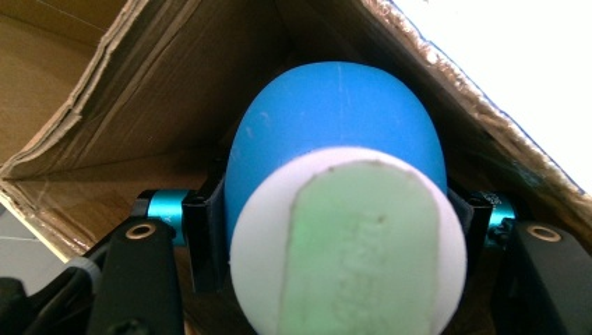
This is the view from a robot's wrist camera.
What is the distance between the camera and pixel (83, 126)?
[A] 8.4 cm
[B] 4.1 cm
[A] 8.4 cm
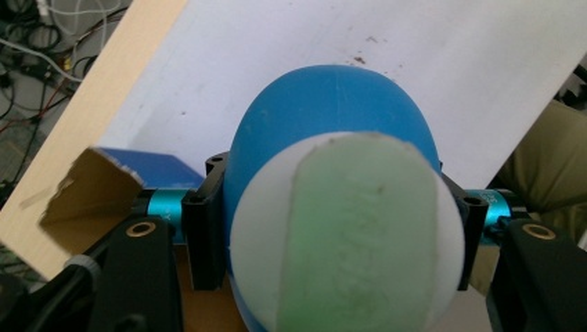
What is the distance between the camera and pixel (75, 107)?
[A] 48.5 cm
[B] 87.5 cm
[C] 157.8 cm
[A] 48.5 cm
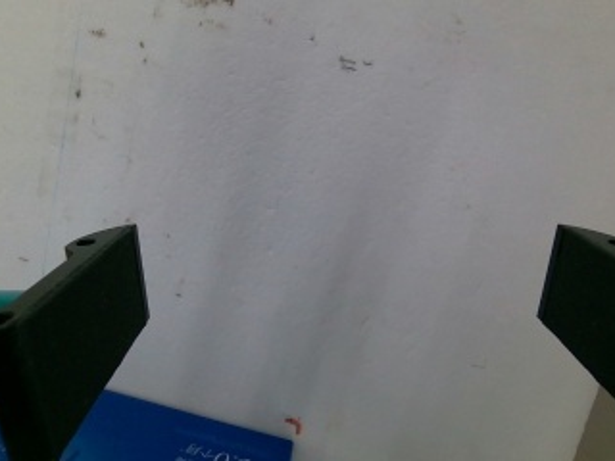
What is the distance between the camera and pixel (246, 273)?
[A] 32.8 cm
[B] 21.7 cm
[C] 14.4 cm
[B] 21.7 cm
